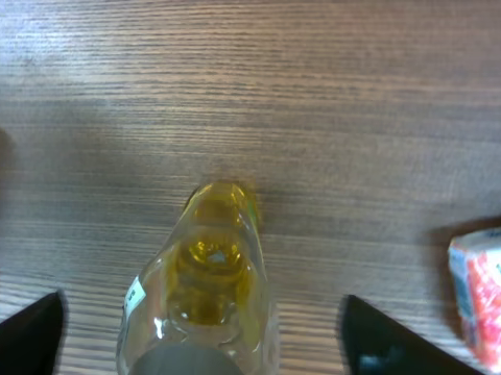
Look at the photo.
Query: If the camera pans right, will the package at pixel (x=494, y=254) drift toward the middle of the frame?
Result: yes
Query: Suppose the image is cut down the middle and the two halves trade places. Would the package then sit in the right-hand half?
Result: no
